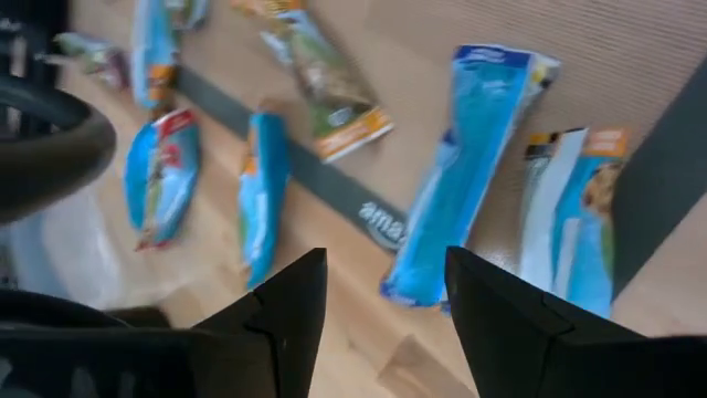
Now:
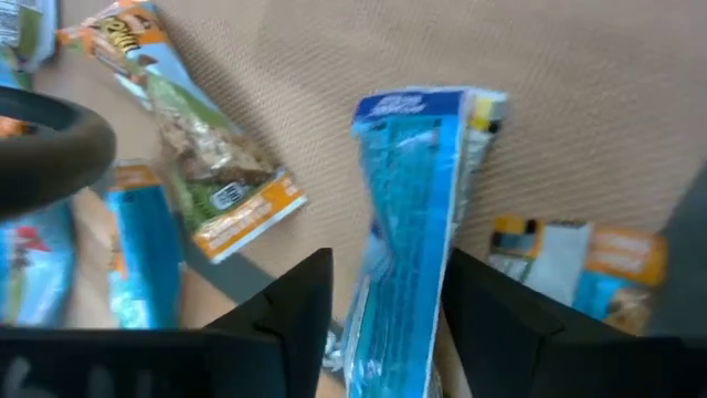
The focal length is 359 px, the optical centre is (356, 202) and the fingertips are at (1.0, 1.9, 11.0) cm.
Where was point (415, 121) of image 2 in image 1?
[497, 68]
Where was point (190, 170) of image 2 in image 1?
[316, 97]
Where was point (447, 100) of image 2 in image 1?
[521, 58]
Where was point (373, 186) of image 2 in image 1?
[459, 106]
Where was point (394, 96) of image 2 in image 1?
[484, 49]
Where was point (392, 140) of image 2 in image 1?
[478, 78]
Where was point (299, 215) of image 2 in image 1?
[385, 138]
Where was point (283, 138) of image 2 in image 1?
[381, 82]
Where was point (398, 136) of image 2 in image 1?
[483, 76]
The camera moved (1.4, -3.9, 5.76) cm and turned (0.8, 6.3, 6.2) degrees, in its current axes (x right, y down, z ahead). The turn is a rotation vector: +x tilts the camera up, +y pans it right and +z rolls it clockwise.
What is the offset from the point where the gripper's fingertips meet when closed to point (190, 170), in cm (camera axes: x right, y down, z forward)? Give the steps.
In image 1: (316, 97)
Lens distortion: small
With the camera's turn undone = (316, 97) rotated by (-0.8, -6.3, -6.2) degrees = (265, 108)
Parallax in x = 265 - 190 = 75 px
Pixels from centre = 265 - 356 = -91 px
Depth = (focal length * move right - pixels from centre * move ahead) / parallax = (359 * 1.4 - (-91) * 5.76) / 75 = (502.6 - (-524.16)) / 75 = 1026.76 / 75 = 13.7 cm
Right of the camera = (x - centre x) * depth / focal length = (190 - 356) * 13.7 / 359 = -6.3 cm
Down from the camera = (y - centre y) * depth / focal length = (170 - 202) * 13.7 / 359 = -1.2 cm
From the fingertips = (right, down, depth) - fingertips = (-6.3, -1.2, 13.7) - (1.0, 1.9, 11.0) = (-7.3, -3.1, 2.7) cm
If I closed now, would that point be between the fingertips? no
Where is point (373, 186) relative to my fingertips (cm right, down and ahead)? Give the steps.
In image 1: (459, 106)
Lens distortion: small
With the camera's turn undone = (459, 106) rotated by (-0.8, -6.3, -6.2) degrees = (407, 105)
Parallax in y = 105 - 186 = -81 px
Pixels from centre = 105 - 202 = -97 px
Depth = (focal length * move down - pixels from centre * move ahead) / parallax = (359 * (-3.9) - (-97) * 5.76) / (-81) = (-1400.1 - (-558.72)) / (-81) = -841.38 / (-81) = 10.4 cm
Right of the camera = (x - centre x) * depth / focal length = (373 - 356) * 10.4 / 359 = 0.5 cm
Down from the camera = (y - centre y) * depth / focal length = (186 - 202) * 10.4 / 359 = -0.5 cm
From the fingertips = (right, down, depth) - fingertips = (0.5, -0.5, 10.4) - (1.0, 1.9, 11.0) = (-0.5, -2.4, -0.6) cm
If I closed now, would that point be between the fingertips? no
